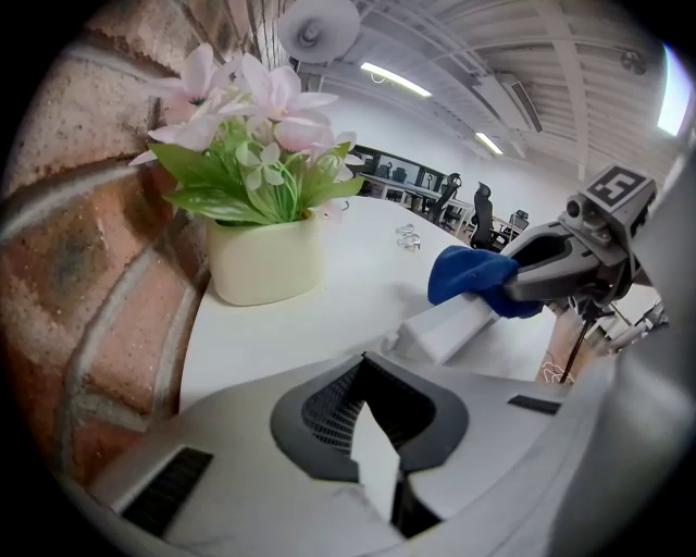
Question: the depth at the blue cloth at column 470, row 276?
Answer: 13.7 cm

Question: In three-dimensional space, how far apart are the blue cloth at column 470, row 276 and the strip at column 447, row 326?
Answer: 5.5 cm

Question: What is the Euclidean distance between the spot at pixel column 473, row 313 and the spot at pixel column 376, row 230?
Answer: 29.6 cm

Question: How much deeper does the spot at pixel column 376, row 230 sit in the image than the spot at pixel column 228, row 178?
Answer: 29.9 cm

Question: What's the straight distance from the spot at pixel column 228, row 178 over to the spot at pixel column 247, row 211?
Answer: 2.6 cm

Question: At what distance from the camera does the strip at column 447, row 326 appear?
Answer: 11.8 cm

